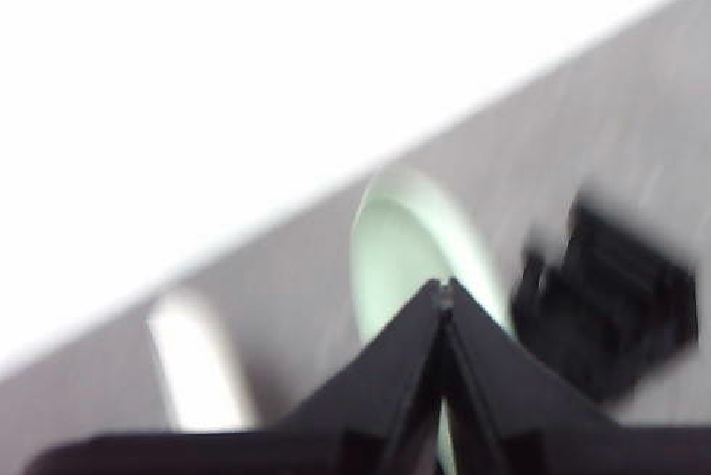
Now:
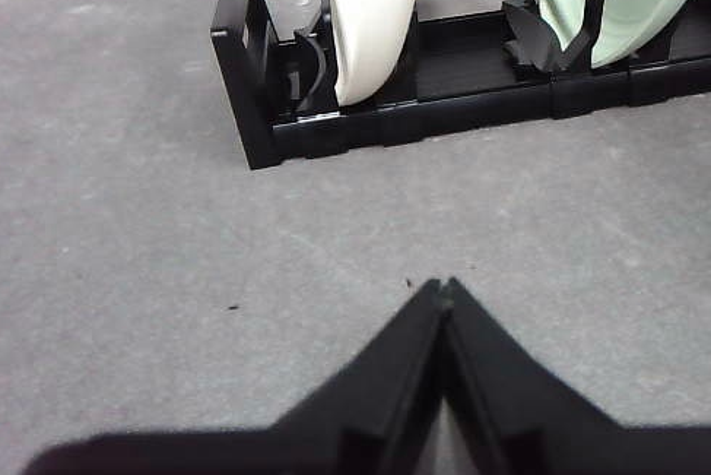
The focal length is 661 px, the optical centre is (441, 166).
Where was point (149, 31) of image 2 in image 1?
out of view
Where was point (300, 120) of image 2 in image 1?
out of view
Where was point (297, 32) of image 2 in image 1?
out of view
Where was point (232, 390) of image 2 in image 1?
out of view
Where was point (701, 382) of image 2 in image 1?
out of view
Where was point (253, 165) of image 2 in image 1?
out of view
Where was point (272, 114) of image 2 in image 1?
out of view
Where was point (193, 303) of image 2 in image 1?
out of view
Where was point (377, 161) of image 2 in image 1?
out of view
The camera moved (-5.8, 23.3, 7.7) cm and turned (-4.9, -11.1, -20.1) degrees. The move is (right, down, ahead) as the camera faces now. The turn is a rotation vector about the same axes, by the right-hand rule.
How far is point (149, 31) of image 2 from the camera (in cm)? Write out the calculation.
Same point in image 1: out of view, so can't triangulate
Depth by eye ≈ 51.0 cm
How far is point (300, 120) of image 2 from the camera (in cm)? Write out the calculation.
Same point in image 1: out of view, so can't triangulate
Depth by eye ≈ 34.5 cm
